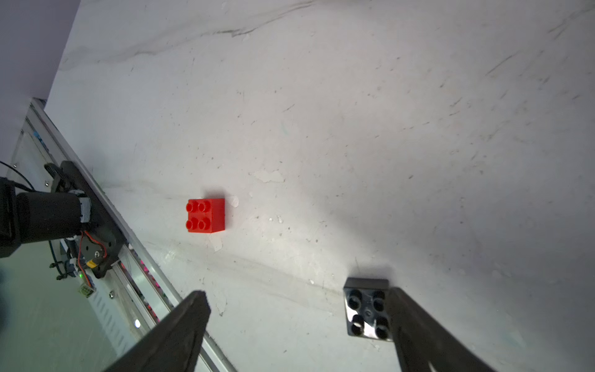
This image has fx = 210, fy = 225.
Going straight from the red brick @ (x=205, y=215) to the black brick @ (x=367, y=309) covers 160 millimeters.
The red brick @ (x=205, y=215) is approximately 37 millimeters in width.
